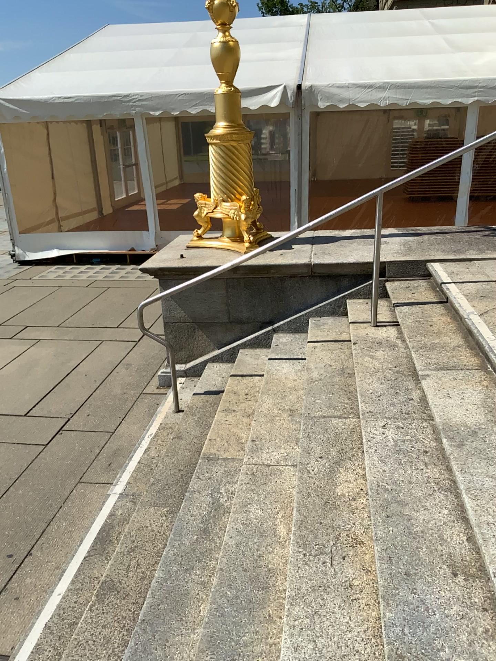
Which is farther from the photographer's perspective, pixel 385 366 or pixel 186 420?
pixel 186 420

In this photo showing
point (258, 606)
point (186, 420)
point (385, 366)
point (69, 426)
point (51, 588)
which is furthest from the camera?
point (69, 426)

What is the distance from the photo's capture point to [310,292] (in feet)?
15.0

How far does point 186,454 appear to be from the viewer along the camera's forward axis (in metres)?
3.45

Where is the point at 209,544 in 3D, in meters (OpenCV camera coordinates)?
(-0.17, 1.00, 2.48)

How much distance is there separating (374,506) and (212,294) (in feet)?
9.61

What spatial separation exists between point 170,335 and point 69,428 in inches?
45.2

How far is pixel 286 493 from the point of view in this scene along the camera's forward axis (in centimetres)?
254

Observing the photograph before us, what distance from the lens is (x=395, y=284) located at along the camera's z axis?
4215 mm

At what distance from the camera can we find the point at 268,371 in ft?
13.5

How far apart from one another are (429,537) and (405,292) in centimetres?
240

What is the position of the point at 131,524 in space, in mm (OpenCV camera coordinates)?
(-613, 1070, 2922)

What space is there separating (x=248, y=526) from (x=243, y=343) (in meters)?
2.38

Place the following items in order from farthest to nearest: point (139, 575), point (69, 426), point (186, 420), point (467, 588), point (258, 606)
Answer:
1. point (69, 426)
2. point (186, 420)
3. point (139, 575)
4. point (258, 606)
5. point (467, 588)

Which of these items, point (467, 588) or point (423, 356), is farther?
point (423, 356)

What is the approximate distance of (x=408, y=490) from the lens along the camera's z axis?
2.12 m

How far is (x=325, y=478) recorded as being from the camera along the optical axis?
2.50 m

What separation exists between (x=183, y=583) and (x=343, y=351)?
195 centimetres

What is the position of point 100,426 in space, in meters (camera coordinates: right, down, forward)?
(-1.18, 0.83, 4.42)

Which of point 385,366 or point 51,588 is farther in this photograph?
point 385,366

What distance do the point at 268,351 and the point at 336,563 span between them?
8.41 feet

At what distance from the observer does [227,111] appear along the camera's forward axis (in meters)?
4.67

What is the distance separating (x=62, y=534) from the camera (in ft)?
10.4
